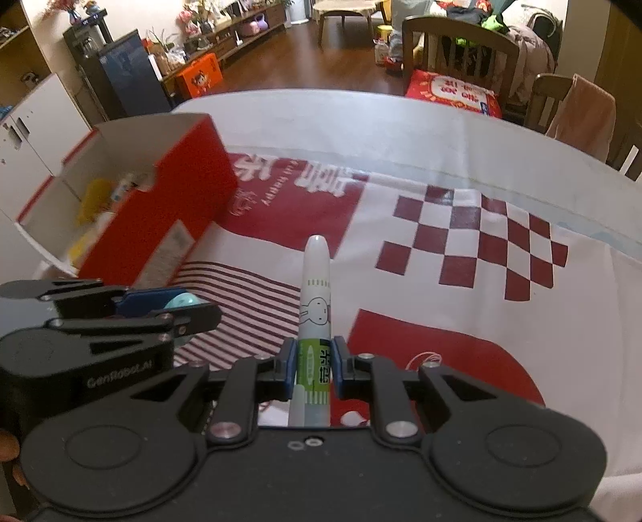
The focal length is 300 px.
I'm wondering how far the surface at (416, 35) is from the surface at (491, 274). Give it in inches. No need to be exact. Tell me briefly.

The estimated distance from the surface at (416, 35) to the surface at (491, 274) is 88 inches.

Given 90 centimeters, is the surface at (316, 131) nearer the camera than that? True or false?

true

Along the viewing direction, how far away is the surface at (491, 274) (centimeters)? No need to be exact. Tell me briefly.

Looking through the camera, the surface at (491, 274) is about 24 centimeters away.

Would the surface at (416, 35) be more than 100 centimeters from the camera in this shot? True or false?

true

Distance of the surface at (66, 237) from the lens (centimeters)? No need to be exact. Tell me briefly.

The surface at (66, 237) has a depth from the camera of 36 centimeters.

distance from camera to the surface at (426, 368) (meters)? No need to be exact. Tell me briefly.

The surface at (426, 368) lies at roughly 0.09 meters from the camera.

